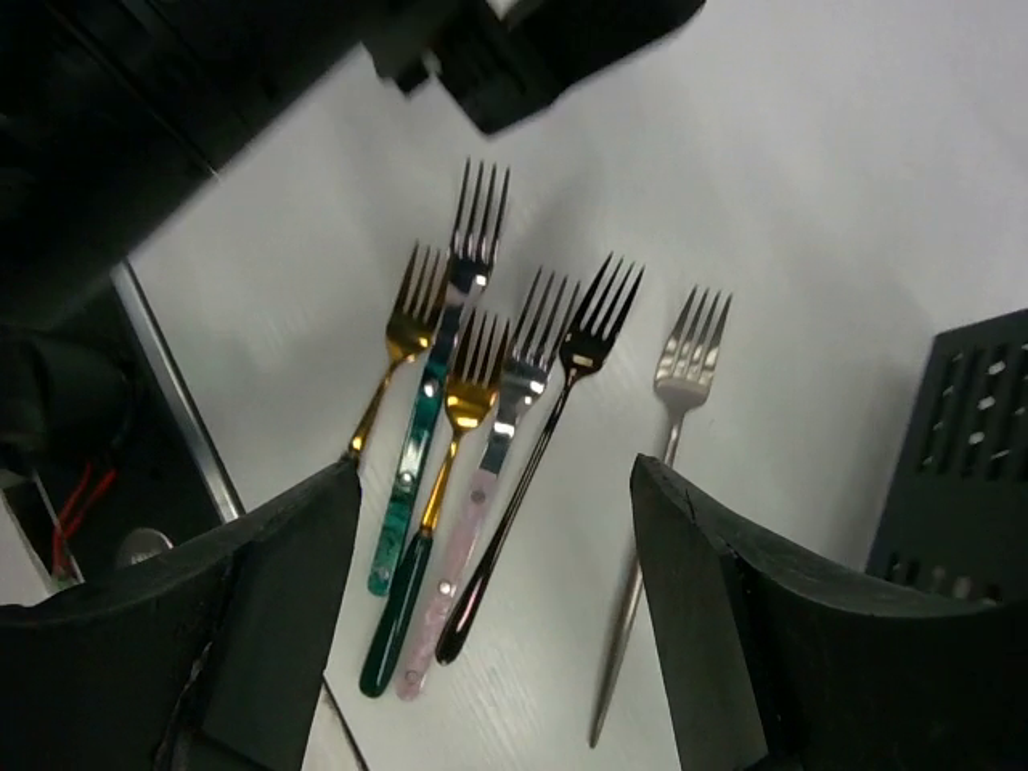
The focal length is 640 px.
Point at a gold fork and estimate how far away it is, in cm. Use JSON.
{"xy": [415, 314], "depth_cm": 31.1}
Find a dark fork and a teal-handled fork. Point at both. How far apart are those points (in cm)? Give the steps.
Dark fork: at (598, 322), depth ≈ 30.9 cm
Teal-handled fork: at (479, 209), depth ≈ 31.4 cm
Difference across the image ≈ 8.1 cm
Depth difference = 31.4 − 30.9 = 0.5 cm
Straight-line distance = √(difference across the image² + depth difference²) = √(8.1² + 0.5²) = 8.1 cm
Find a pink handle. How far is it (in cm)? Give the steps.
Location: (484, 482)
Edges: (403, 699), (488, 472)
Size in pixels = √((488 − 403)² + (699 − 472)²) = 242 px
Physical size ≈ 11.7 cm
Depth = focal length × physical size / size in pixels = 640 × 11.7 / 242 = 30.9 cm
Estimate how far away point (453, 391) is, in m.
0.307
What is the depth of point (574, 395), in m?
0.309
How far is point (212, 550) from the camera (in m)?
0.090
